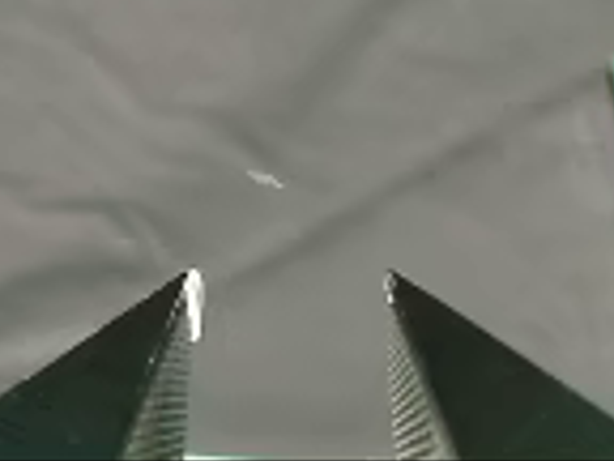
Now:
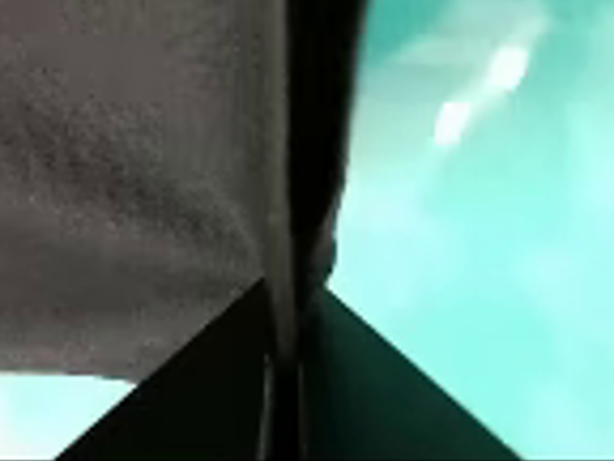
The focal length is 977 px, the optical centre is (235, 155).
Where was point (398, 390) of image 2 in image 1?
on the gripper
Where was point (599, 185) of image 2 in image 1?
out of view
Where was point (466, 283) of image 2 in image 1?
out of view
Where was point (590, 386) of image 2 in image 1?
out of view
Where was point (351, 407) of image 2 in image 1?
on the gripper
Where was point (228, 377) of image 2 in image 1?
on the gripper
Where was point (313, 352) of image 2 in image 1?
on the gripper
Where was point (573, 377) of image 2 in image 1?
out of view
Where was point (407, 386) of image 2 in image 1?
on the gripper
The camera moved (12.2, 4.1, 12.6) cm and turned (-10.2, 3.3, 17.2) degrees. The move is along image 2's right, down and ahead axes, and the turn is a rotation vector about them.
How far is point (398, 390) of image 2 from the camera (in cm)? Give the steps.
In image 1: it moves with the camera, so can't triangulate
Depth: about 12.2 cm
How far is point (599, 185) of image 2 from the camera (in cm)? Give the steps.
In image 1: out of view, so can't triangulate
Depth: about 25.0 cm
